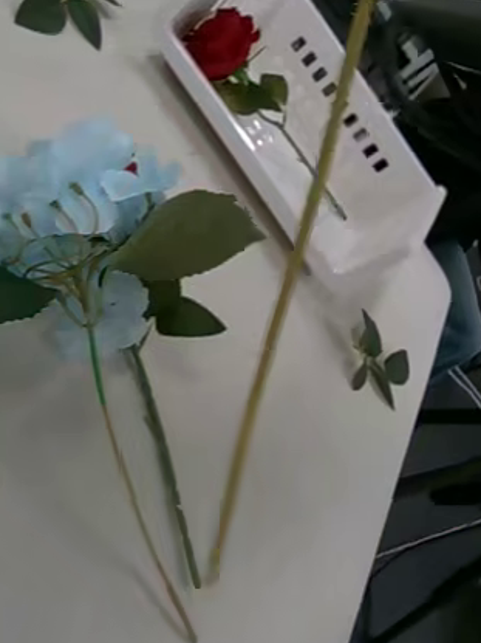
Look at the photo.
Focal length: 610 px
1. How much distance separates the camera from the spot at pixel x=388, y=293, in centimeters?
Roughly 85.2 centimeters from the viewpoint.
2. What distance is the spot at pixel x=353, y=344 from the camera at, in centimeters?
Estimated at 70.5 centimeters.
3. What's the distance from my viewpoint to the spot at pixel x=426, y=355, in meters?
Roughly 0.853 meters.
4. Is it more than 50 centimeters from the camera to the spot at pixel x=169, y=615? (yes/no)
No.
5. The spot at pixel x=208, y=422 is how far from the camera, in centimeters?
It's about 47.0 centimeters away.
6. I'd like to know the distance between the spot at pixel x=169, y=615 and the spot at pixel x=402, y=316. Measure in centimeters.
About 58.0 centimeters.
